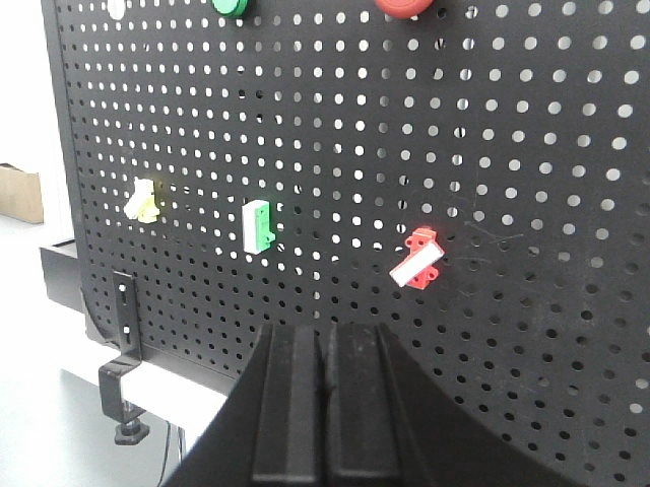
the surface at (428, 341) observed depth: 13.1 inches
the surface at (146, 150) observed depth: 16.8 inches
sensor-to-surface at (571, 203) distance: 10.6 inches
the surface at (257, 325) camera distance: 16.1 inches
true distance the surface at (241, 308) to the surface at (428, 341): 6.3 inches
the surface at (241, 308) camera distance: 16.4 inches
